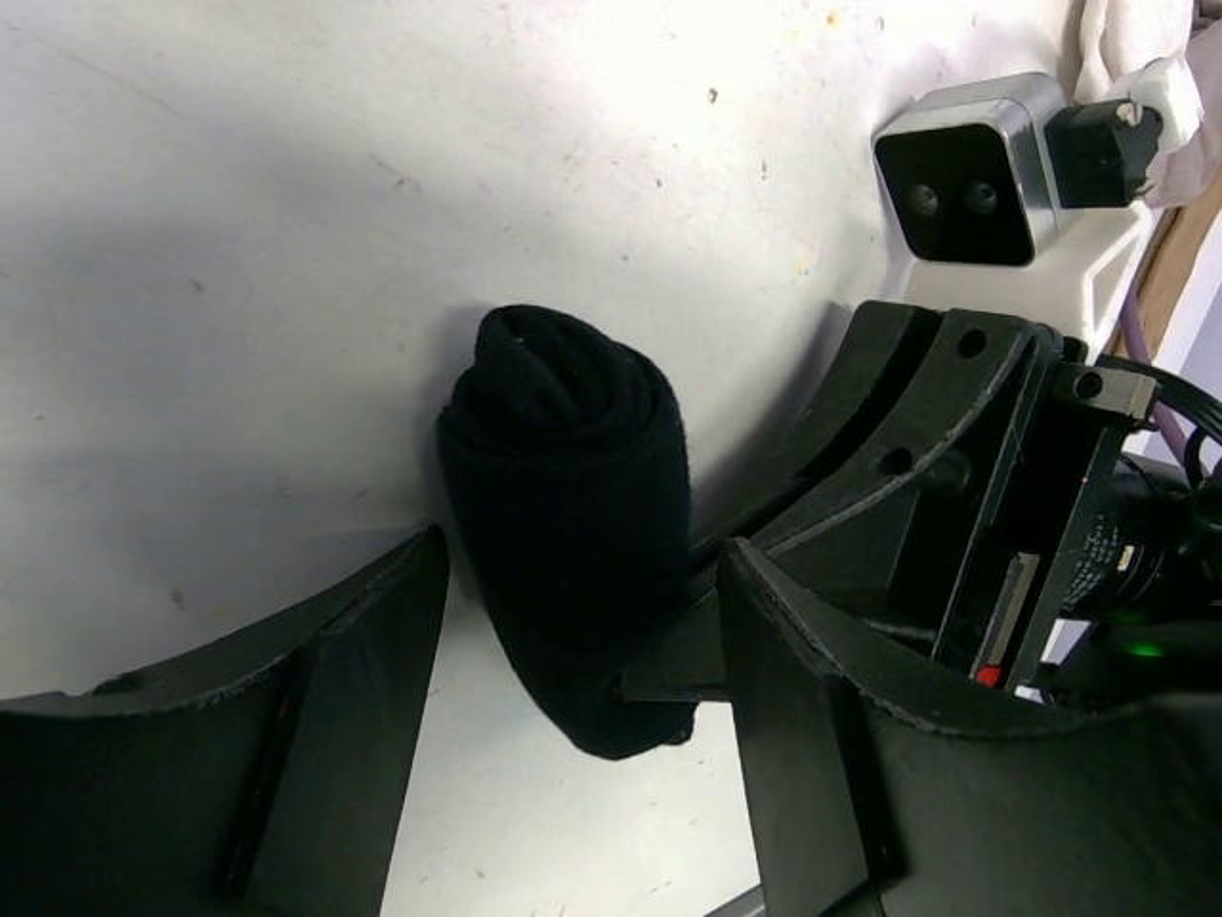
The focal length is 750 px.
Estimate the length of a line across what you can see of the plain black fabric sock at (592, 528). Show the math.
Physical size ≈ 4.6 cm
Opposite edges: (465, 541), (687, 520)
Apparent size = √((687 − 465)² + (541 − 520)²) = 223 px
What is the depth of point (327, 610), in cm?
10.0
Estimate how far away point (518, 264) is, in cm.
14.2
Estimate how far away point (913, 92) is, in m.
0.209
